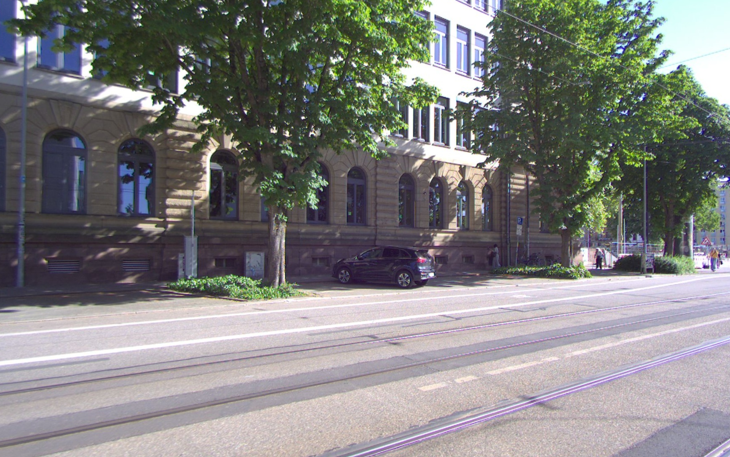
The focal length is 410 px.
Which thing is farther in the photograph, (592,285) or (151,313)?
(592,285)

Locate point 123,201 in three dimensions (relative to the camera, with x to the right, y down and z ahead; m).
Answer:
(-13.10, -1.39, 22.70)

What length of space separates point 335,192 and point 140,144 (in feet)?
28.6

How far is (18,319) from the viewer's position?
8.78m

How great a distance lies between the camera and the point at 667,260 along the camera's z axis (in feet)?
87.4

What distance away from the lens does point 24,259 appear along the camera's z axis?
14000 millimetres

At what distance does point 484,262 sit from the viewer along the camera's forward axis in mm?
26234

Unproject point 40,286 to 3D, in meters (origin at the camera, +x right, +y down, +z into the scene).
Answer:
(-10.30, 1.76, 13.25)

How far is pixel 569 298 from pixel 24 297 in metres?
15.2

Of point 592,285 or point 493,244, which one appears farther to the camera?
point 493,244

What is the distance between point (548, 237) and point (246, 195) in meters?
21.8

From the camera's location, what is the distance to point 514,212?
1093 inches

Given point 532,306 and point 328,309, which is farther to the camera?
point 532,306

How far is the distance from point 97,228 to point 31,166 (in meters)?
2.74

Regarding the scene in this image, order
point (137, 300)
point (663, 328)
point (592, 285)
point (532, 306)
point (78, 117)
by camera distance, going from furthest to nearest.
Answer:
point (592, 285)
point (78, 117)
point (137, 300)
point (532, 306)
point (663, 328)

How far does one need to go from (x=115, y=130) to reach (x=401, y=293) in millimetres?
12095

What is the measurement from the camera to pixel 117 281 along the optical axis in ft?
48.4

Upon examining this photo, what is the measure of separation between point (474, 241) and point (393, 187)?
6.69 m

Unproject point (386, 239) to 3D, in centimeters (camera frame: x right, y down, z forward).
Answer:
(116, 59, 2189)

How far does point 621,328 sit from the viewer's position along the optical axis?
7.60 meters

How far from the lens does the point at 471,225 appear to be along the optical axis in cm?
2606

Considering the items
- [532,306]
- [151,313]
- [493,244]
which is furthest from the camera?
[493,244]

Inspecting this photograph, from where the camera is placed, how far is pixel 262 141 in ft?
41.1
